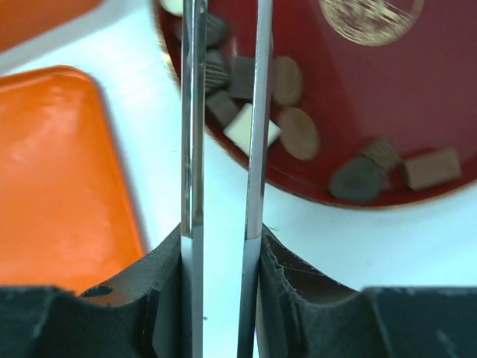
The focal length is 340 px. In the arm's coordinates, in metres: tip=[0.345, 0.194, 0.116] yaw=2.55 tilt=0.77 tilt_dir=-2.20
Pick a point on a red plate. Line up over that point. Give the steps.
Red plate: pixel (431, 77)
Spot straight below the gripper: (217, 194)
Offset right in the picture ≈ 0.154 m
Offset up in the picture ≈ 0.086 m
Picture right, in the arm's axes = (cos(yaw), sin(yaw)) = (cos(2.55), sin(2.55)) = (-0.830, 0.558)
Picture up, in the arm's axes = (-sin(yaw), cos(yaw)) = (-0.558, -0.830)
Move = offset right × picture right + offset up × picture up = 0.154 × (-0.830, 0.558) + 0.086 × (-0.558, -0.830) = (-0.176, 0.015) m
Target = tip + move = (0.345, 0.194) + (-0.176, 0.015) = (0.169, 0.209) m
Distance to move = √((-0.176)² + 0.015²) = 0.177 m
Lined up already (within 0.02 m)? 0.177 ≥ 0.02, so no
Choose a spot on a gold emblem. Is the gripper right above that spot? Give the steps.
Gold emblem: pixel (371, 23)
Spot straight below the gripper: (217, 194)
Offset right in the picture ≈ 0.108 m
Offset up in the picture ≈ 0.122 m
Picture right, in the arm's axes = (cos(yaw), sin(yaw)) = (cos(2.55), sin(2.55)) = (-0.830, 0.558)
Picture up, in the arm's axes = (-sin(yaw), cos(yaw)) = (-0.558, -0.830)
Move = offset right × picture right + offset up × picture up = 0.108 × (-0.830, 0.558) + 0.122 × (-0.558, -0.830) = (-0.158, -0.041) m
Target = tip + move = (0.345, 0.194) + (-0.158, -0.041) = (0.187, 0.153) m
Distance to move = √((-0.158)² + (-0.041)²) = 0.163 m
Lined up (within 0.02 m)? 0.163 ≥ 0.02, so no
